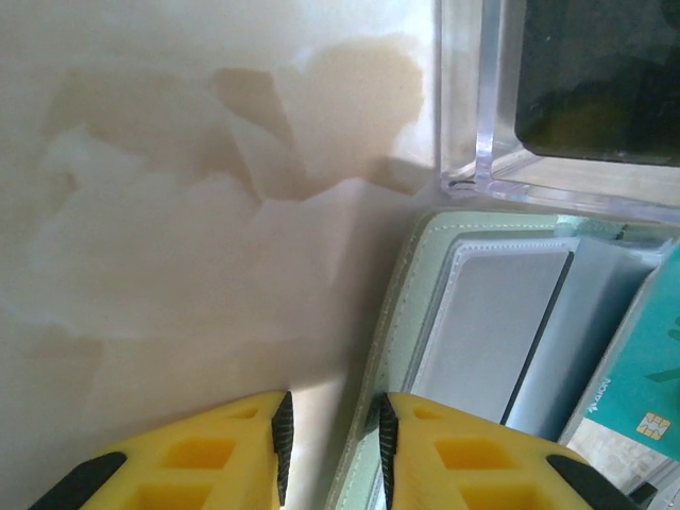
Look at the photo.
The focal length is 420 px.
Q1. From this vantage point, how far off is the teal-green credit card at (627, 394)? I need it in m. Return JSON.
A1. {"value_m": 0.177}

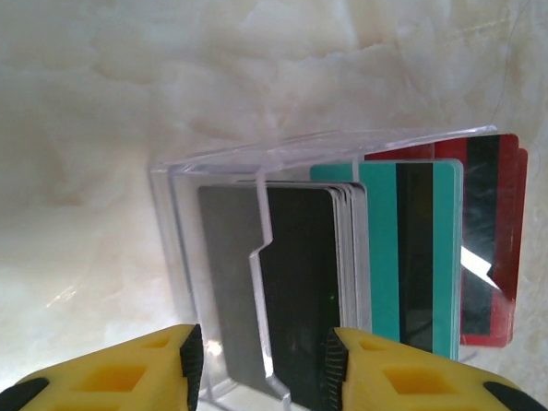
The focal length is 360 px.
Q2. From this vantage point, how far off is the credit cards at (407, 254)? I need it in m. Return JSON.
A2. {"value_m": 0.135}

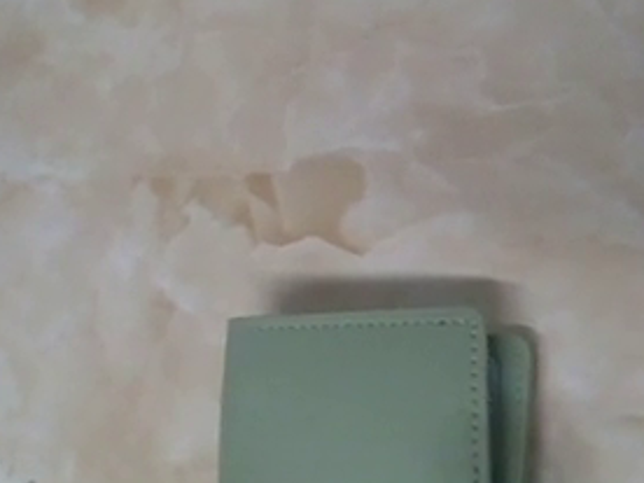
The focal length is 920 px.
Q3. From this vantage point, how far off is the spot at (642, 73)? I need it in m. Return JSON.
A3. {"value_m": 0.213}

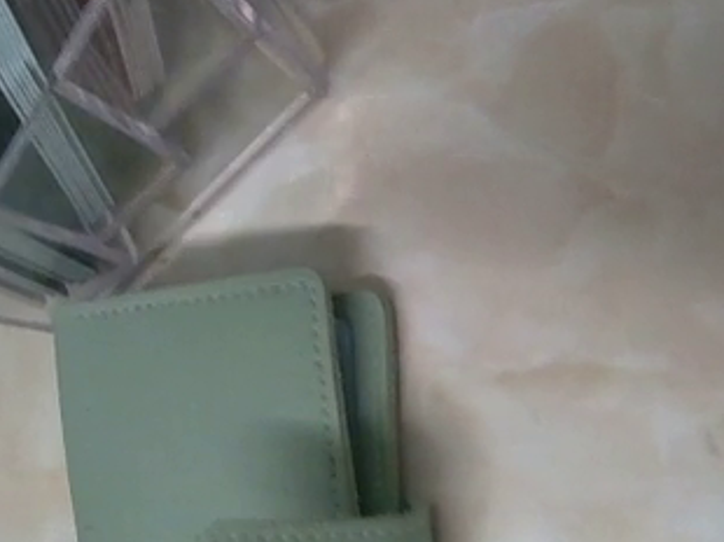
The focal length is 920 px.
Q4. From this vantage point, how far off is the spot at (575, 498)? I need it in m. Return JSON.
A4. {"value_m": 0.162}

